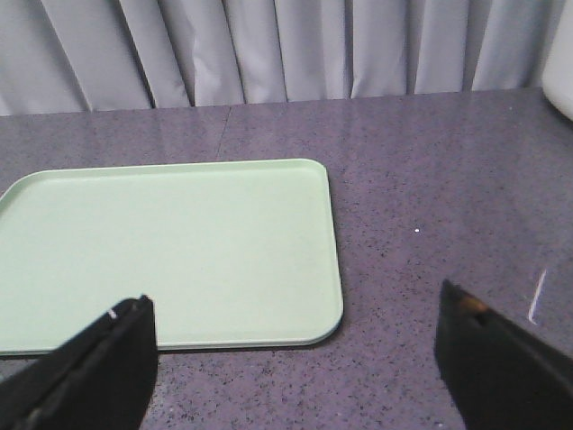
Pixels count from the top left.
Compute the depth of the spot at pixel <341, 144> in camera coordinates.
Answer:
Its depth is about 58.6 cm.
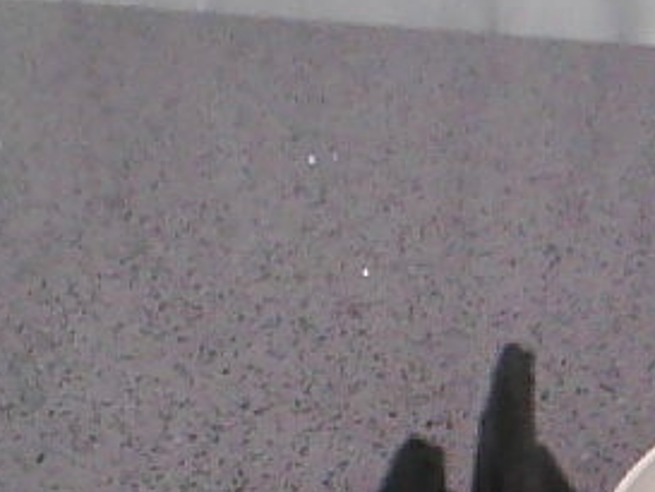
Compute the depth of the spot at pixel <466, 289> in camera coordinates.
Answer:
Its depth is about 48.1 cm.
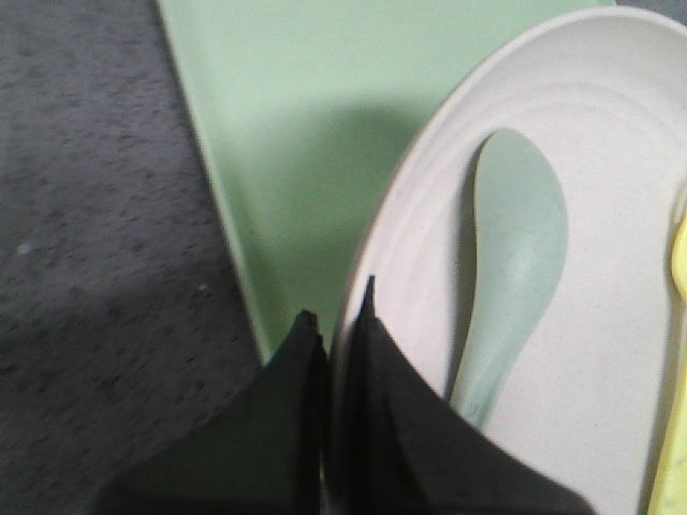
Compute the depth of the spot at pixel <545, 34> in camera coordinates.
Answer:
Its depth is about 14.6 cm.
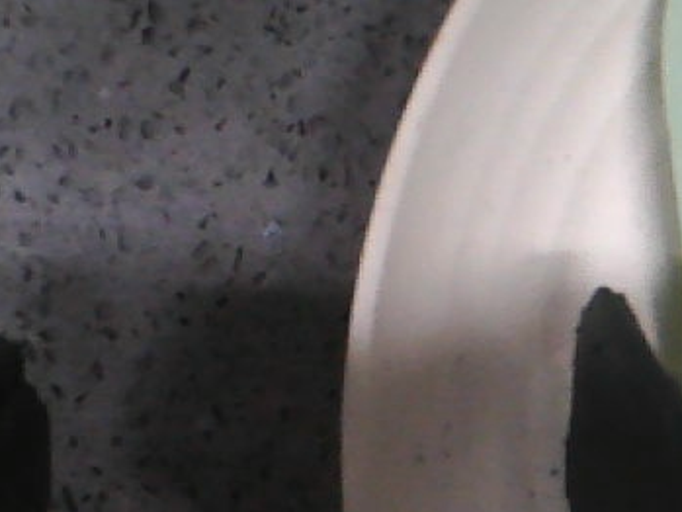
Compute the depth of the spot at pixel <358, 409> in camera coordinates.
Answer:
Its depth is about 12.3 cm.
